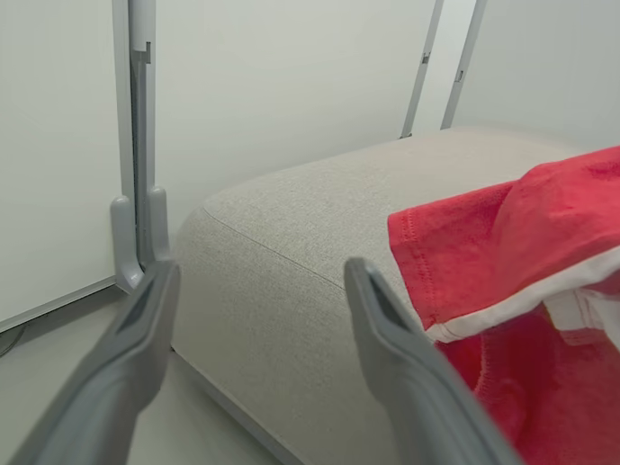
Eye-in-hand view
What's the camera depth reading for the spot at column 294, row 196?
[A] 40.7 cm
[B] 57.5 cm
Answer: B
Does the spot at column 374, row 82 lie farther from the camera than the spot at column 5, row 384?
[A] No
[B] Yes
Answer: B
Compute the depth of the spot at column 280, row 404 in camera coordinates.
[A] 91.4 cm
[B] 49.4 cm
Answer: B
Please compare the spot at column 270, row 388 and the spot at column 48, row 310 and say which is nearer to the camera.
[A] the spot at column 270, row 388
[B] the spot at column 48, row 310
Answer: A
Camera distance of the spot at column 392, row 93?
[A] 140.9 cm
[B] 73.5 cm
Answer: A
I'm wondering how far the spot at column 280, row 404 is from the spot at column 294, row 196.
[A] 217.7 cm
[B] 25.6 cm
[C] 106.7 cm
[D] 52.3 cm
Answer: B
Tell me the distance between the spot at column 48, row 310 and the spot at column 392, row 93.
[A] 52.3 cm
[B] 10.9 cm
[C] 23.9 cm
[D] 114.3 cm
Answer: D
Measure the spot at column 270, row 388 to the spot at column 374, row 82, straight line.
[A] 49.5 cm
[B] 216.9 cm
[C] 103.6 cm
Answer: C
